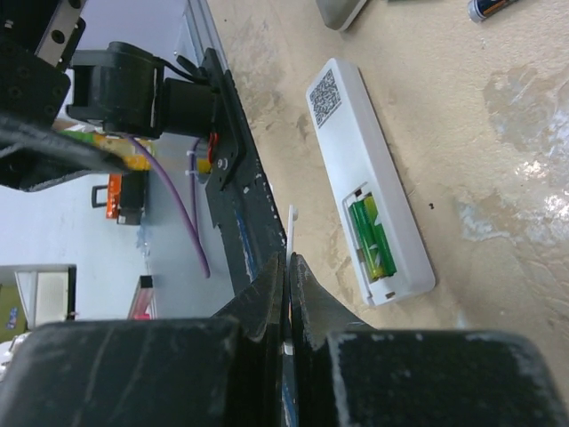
<question>Estimate the distance that separates the surface at <104, 233> and the surface at <264, 296>.</question>
<answer>Straight line: 2.477 meters.</answer>
<question>Find the distance between the surface at <75, 109> and the surface at <542, 343>.</question>
<answer>I get 0.402 meters.</answer>
<question>Give the depth of the surface at <264, 296> relative to the camera.</question>
<answer>0.095 meters.</answer>
<question>How far back from the lens is the surface at <104, 233>?</question>
<answer>2.257 meters, roughly.</answer>
<question>Which is nearest the camera out of the surface at <542, 343> and the surface at <154, 246>?</question>
<answer>the surface at <542, 343></answer>
<question>Report the depth value at the surface at <75, 109>.</question>
<answer>Roughly 0.339 meters.</answer>
<question>For this image, determine the depth of the surface at <485, 57>.</question>
<answer>About 0.153 meters.</answer>
